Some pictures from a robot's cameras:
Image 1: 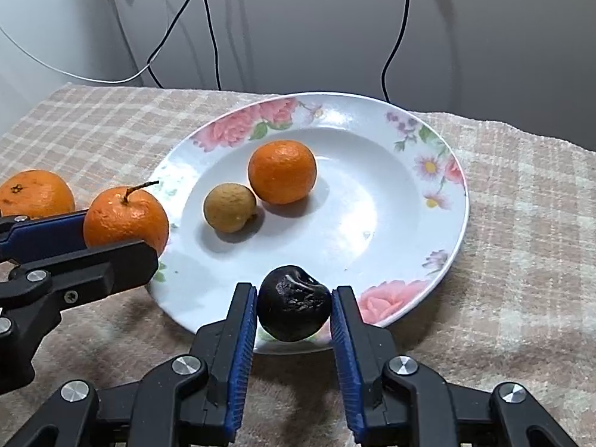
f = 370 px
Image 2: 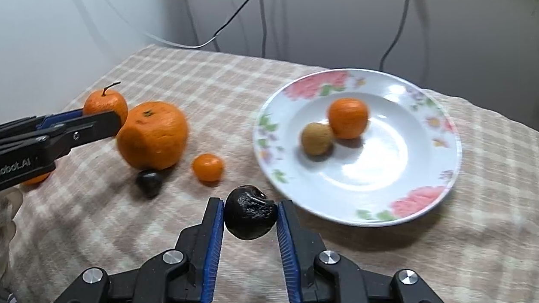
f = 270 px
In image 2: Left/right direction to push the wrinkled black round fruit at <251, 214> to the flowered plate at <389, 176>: right.
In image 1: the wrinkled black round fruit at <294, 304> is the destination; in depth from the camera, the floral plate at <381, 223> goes closer
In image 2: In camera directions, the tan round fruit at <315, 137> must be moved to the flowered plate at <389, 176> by 2.4 in to the right, 1.2 in down and 0.8 in back.
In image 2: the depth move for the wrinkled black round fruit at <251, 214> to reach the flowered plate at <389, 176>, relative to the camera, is farther
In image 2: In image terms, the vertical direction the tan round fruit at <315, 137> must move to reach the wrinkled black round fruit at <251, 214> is down.
